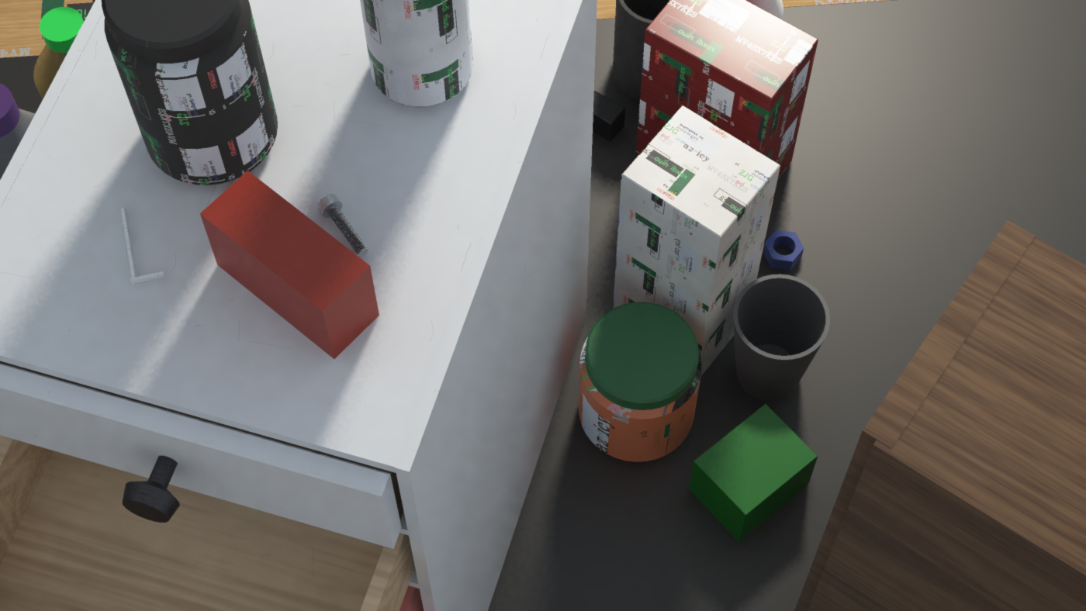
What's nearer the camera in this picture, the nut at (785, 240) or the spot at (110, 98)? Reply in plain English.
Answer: Weighing the nut at (785, 240) against the spot at (110, 98) for camera distance, the nearer is the spot at (110, 98).
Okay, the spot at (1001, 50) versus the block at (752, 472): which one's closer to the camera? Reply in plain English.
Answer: From the camera's viewpoint, the closer of the spot at (1001, 50) and the block at (752, 472) is the block at (752, 472).
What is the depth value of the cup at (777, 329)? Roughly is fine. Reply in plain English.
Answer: From where the picture was taken, the cup at (777, 329) is about 1.3m away.
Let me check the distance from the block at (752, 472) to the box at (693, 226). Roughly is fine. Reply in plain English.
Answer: A straight line from the block at (752, 472) to the box at (693, 226) would be 0.2m long.
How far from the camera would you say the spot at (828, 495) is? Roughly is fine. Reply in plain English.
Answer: From the viewpoint of this photo, the spot at (828, 495) is 1.2m away.
